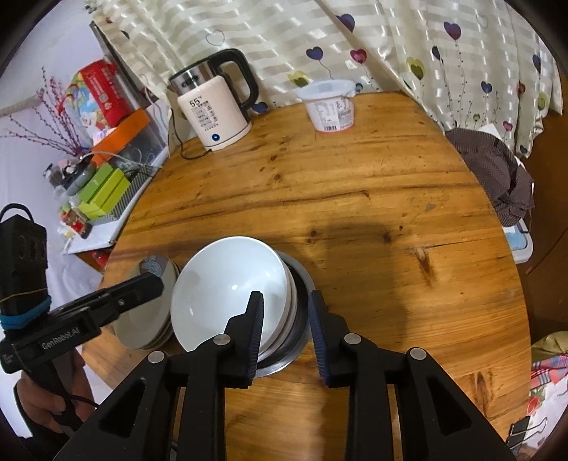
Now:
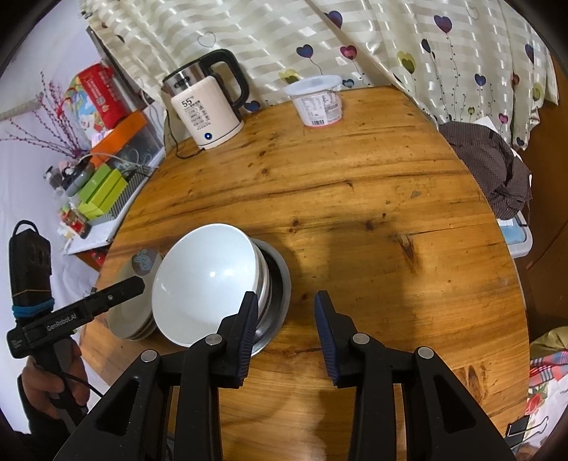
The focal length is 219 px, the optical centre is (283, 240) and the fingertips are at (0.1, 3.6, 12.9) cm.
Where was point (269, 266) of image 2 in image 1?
[292, 280]
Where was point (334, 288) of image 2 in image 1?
[355, 300]
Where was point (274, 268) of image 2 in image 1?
[298, 282]
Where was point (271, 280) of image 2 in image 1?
[296, 295]
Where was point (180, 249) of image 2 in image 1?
[198, 262]
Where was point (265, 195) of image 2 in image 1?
[280, 202]
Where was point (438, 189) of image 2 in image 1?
[451, 202]
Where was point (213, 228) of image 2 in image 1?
[236, 240]
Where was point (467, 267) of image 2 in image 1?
[478, 280]
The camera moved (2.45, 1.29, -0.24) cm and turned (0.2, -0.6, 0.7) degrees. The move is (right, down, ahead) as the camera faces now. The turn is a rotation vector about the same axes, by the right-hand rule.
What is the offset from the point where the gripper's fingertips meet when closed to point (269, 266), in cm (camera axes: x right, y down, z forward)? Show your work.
Same point in image 1: (292, 280)
Lens distortion: small
With the camera's turn undone = (292, 280) rotated by (-0.2, 0.6, -0.7) degrees = (295, 281)
Disparity in x = 295 − 269 = 26 px
Pixels from centre = 295 − 283 = 12 px
Depth = (focal length × move right − pixels from centre × move ahead) ÷ disparity = (219 × 2.45 − 12 × (-0.24)) ÷ 26 = (536.55 − (-2.88)) ÷ 26 = 539.43 ÷ 26 = 20.7 cm
Right of the camera = (x − centre x) × depth ÷ focal length = (269 − 283) × 20.7 ÷ 219 = -1.3 cm
Down from the camera = (y − centre y) × depth ÷ focal length = (266 − 240) × 20.7 ÷ 219 = 2.5 cm
From the fingertips = (right, down, depth) − fingertips = (-1.3, 2.5, 20.7) − (0.1, 3.6, 12.9) = (-1.4, -1.1, 7.8) cm
Between the fingers? no
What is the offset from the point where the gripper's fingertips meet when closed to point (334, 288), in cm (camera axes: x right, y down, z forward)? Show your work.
Same point in image 1: (355, 300)
Lens distortion: too large to triangulate
Depth by eye ≈ 20.6 cm
Right of the camera ≈ 5.0 cm
Down from the camera ≈ 4.7 cm
From the fingertips = (right, down, depth) − fingertips = (5.0, 4.7, 20.6) − (0.1, 3.6, 12.9) = (4.9, 1.1, 7.7) cm
Between the fingers? no
